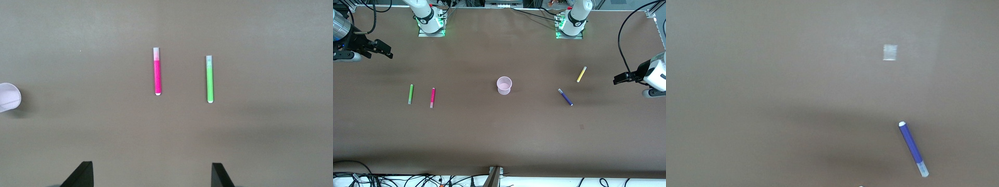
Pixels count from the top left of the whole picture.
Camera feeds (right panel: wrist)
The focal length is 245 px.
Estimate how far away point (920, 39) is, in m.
0.476
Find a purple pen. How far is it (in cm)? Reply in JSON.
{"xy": [912, 149], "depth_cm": 51.5}
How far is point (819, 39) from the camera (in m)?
0.484
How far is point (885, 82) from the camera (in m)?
0.498
